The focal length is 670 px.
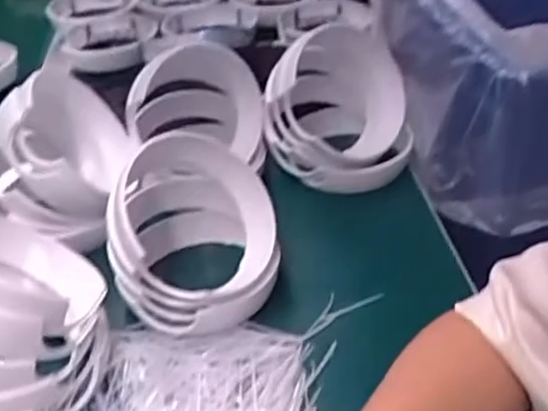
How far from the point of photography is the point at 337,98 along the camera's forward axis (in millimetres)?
669

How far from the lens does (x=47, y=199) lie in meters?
0.512

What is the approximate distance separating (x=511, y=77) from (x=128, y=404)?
35.4 centimetres

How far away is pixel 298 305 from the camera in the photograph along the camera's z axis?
51.2 centimetres

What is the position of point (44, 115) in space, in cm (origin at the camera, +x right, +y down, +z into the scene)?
(-18.9, -7.4, 56.3)

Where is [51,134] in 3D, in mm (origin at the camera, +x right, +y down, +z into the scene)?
(-192, -61, 589)

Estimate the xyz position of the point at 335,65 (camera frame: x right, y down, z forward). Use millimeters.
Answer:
(59, -135, 644)

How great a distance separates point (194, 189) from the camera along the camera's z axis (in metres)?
0.528

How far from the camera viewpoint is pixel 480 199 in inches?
21.53

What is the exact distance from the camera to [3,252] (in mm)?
456

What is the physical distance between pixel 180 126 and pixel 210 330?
26.0 cm

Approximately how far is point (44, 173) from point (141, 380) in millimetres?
172

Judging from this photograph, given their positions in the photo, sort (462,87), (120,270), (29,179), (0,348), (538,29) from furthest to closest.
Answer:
(538,29) → (462,87) → (29,179) → (120,270) → (0,348)

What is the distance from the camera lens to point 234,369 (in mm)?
433

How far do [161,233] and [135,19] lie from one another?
0.436 m

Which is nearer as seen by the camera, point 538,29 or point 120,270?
point 120,270

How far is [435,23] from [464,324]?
34.5 cm

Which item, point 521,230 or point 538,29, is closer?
point 521,230

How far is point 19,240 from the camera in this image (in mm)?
455

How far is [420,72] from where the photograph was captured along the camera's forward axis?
0.638 metres

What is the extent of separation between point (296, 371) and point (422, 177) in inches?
9.83

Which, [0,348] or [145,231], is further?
[145,231]

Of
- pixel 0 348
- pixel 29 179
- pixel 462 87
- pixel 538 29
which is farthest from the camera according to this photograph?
pixel 538 29
